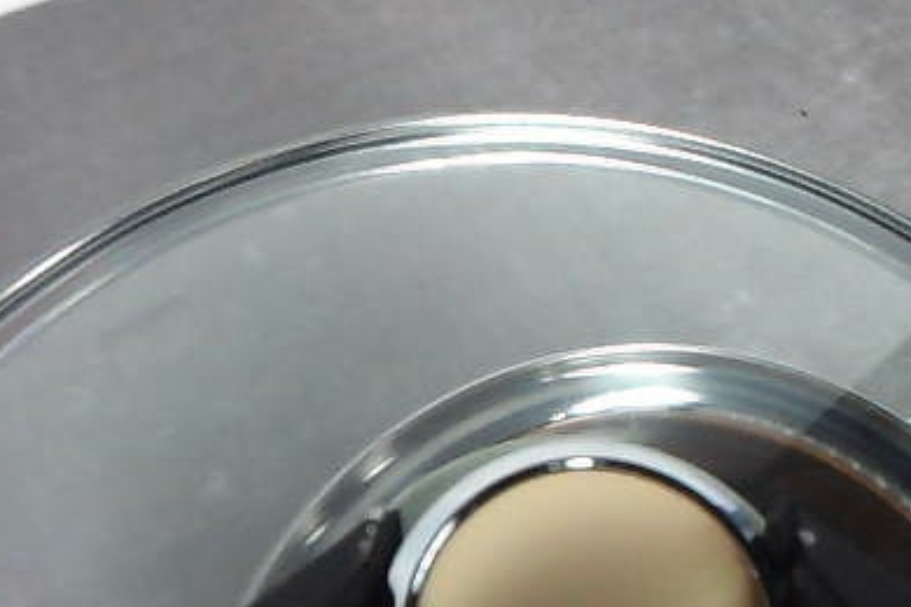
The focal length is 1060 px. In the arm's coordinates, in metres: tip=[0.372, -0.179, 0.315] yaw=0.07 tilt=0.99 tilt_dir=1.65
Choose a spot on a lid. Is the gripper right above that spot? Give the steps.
Lid: pixel (71, 491)
Spot straight below the gripper: (584, 542)
Offset right in the image ≈ -0.226 m
Offset up in the image ≈ 0.159 m
Image right, in the arm's axes = (cos(yaw), sin(yaw)) = (cos(0.07), sin(0.07)) = (0.998, 0.070)
Image up, in the arm's axes = (-sin(yaw), cos(yaw)) = (-0.070, 0.998)
Move = offset right × image right + offset up × image up = -0.226 × (0.998, 0.070) + 0.159 × (-0.070, 0.998) = (-0.237, 0.143) m
Goal = tip + move = (0.372, -0.179) + (-0.237, 0.143) = (0.135, -0.036) m
Length of the move = √((-0.237)² + 0.143²) = 0.277 m
Lined up (within 0.02 m)? 0.277 ≥ 0.02, so no
